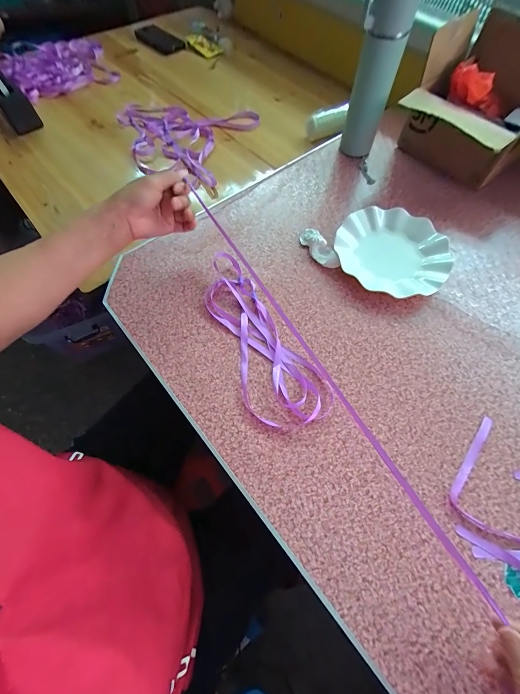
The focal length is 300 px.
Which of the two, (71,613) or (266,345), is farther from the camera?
(266,345)

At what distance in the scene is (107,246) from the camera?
410mm

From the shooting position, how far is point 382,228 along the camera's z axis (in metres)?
0.512

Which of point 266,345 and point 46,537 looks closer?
point 46,537

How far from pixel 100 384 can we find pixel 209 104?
111.7 centimetres

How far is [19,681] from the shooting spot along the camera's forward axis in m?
0.152

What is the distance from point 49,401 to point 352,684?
1354 millimetres

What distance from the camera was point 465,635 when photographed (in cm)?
29.6

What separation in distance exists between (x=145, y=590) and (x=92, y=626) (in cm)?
6.7

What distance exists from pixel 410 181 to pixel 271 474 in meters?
0.604

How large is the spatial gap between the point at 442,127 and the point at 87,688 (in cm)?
82.4

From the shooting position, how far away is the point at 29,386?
116.6 centimetres

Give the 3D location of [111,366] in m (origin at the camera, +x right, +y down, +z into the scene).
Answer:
(-0.637, 0.081, 1.266)

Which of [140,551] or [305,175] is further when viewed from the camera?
[305,175]

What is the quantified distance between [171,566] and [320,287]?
412 mm

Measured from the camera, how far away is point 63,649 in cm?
17.5

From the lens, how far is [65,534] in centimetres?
22.4

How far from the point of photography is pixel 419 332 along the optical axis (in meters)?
0.442

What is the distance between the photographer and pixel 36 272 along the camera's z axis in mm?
374

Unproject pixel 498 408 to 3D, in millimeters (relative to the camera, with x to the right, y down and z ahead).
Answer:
(316, 82, 394)

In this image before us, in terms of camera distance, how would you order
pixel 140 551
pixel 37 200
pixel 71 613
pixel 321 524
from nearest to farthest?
pixel 71 613 < pixel 140 551 < pixel 321 524 < pixel 37 200

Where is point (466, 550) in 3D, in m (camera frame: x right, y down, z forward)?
(0.226, 0.224, 0.326)

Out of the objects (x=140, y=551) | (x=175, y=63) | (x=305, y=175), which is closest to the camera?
(x=140, y=551)
